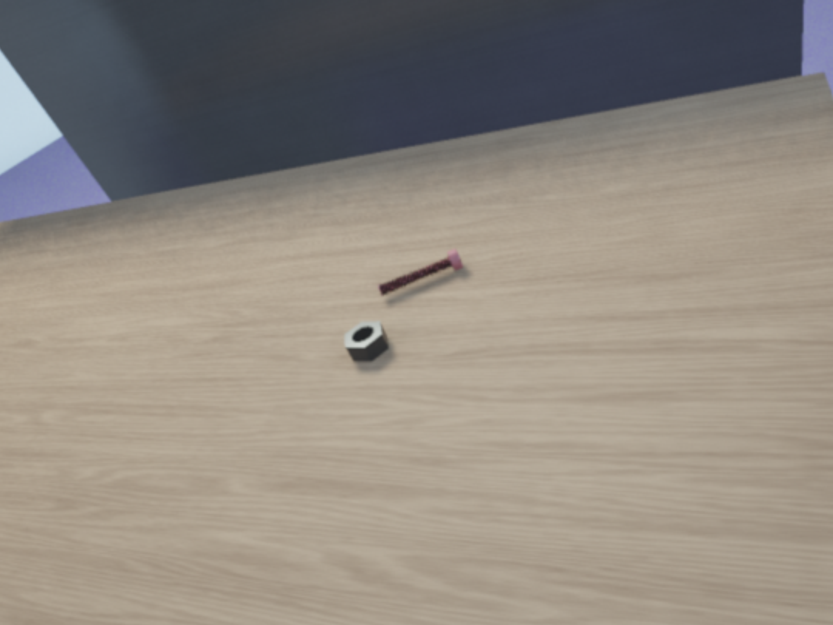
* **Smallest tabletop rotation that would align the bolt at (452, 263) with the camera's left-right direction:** 10 degrees
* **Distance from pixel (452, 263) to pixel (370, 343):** 3.6 inches
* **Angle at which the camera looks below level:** 34 degrees
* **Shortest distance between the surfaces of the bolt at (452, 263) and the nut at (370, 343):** 1.5 inches
